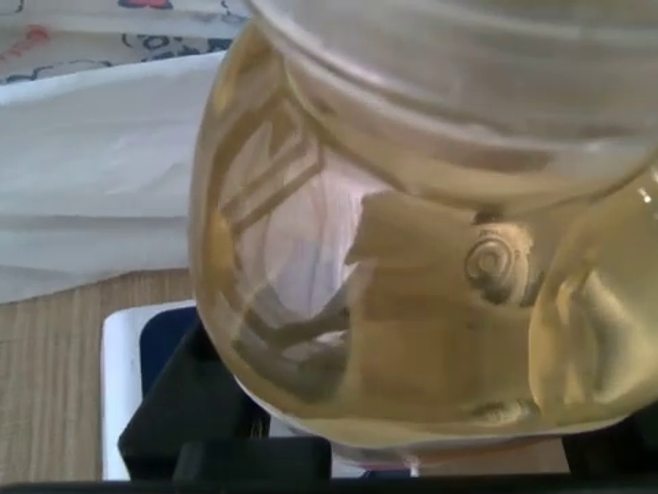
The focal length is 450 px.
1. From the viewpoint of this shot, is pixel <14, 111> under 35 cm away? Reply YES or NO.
YES
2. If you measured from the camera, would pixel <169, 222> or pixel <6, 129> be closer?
Pixel <6, 129>
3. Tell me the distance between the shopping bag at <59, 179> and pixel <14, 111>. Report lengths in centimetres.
About 3.2 cm
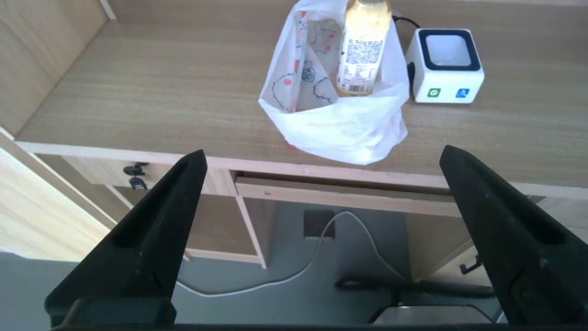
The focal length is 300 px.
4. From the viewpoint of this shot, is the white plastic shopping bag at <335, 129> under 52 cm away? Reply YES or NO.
YES
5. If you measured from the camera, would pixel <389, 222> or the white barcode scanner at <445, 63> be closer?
The white barcode scanner at <445, 63>
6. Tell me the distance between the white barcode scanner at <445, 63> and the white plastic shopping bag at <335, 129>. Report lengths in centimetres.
About 22.5 cm
